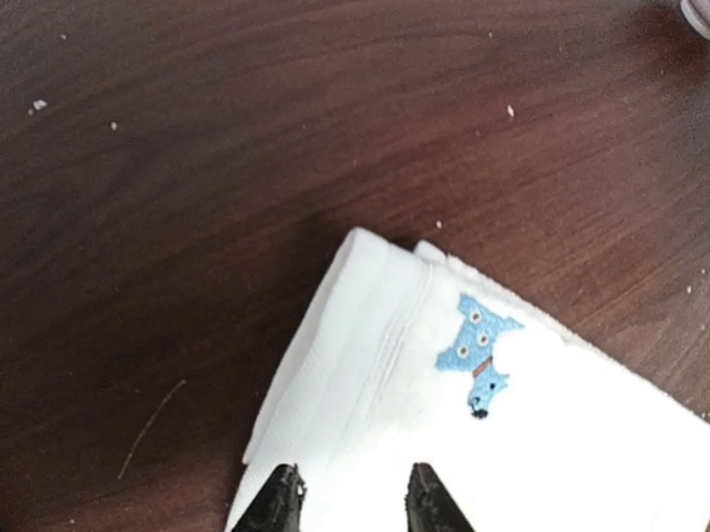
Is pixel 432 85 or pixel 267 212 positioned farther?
pixel 432 85

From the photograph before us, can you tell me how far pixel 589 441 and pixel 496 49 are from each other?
213 millimetres

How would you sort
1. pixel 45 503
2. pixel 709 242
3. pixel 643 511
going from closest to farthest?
pixel 45 503, pixel 643 511, pixel 709 242

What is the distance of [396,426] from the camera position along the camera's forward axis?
151mm

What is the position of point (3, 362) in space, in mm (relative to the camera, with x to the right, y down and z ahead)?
(-162, 45, 144)

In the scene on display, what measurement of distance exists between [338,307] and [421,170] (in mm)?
79

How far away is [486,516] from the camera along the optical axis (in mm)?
157

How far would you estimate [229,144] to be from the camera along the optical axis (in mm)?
178

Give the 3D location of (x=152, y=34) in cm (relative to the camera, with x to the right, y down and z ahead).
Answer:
(-10.9, -12.5, 18.6)

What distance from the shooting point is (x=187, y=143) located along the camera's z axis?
0.176 meters

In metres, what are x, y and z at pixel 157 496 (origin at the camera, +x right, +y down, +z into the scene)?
(-0.082, 0.096, 0.145)

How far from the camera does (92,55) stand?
0.179m

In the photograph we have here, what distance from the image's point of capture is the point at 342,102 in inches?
7.45

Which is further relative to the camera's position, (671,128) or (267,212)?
(671,128)

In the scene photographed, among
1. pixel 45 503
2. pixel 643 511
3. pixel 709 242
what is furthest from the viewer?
pixel 709 242

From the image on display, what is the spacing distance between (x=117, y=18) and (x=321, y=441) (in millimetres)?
243

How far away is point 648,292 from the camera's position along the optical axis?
7.59 inches

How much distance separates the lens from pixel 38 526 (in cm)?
13.1

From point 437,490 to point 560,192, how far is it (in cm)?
17.0

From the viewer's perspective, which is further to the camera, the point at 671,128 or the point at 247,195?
the point at 671,128

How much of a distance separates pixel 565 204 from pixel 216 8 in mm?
214

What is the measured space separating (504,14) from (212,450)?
282 mm

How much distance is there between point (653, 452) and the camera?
16.7 cm
